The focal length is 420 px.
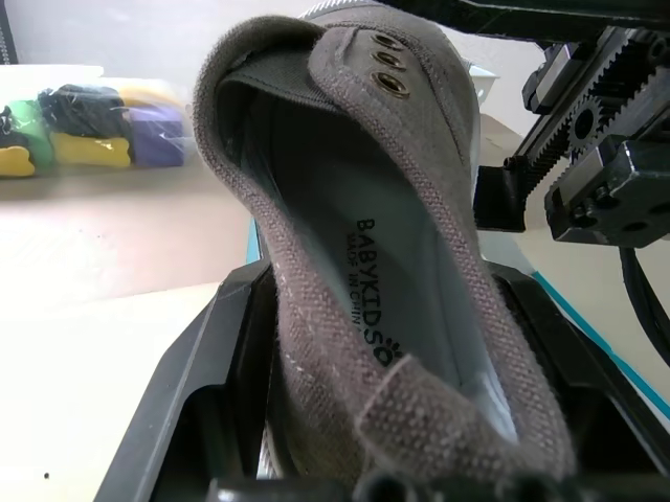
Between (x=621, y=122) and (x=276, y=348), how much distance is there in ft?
0.314

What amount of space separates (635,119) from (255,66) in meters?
0.087

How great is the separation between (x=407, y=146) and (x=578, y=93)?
0.083m

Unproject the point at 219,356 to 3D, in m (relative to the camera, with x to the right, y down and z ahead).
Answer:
(-0.018, 0.016, 0.063)

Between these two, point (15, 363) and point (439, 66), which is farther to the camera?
point (15, 363)

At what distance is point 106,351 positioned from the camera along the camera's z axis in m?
0.234

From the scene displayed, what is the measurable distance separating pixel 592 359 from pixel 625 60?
77mm

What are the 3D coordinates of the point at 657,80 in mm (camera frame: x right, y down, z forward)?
(72, -39, 90)

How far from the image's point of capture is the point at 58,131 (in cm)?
35.4

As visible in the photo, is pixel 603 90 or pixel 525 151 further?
pixel 525 151

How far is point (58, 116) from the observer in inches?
13.68

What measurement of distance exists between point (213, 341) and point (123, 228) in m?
0.309

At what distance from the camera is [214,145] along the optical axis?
0.239ft

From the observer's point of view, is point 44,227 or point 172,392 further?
point 44,227

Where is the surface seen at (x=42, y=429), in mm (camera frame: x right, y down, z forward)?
(-138, 84, 192)

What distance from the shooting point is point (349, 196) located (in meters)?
0.108

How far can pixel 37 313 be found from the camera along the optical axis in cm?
24.7

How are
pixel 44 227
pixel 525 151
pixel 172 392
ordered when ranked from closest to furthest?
1. pixel 172 392
2. pixel 525 151
3. pixel 44 227

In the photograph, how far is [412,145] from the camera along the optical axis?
68 mm

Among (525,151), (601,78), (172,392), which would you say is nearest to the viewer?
(172,392)

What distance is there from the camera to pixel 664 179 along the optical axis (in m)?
0.084

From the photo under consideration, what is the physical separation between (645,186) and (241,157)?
8.5 cm

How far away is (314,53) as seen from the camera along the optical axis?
0.082 meters
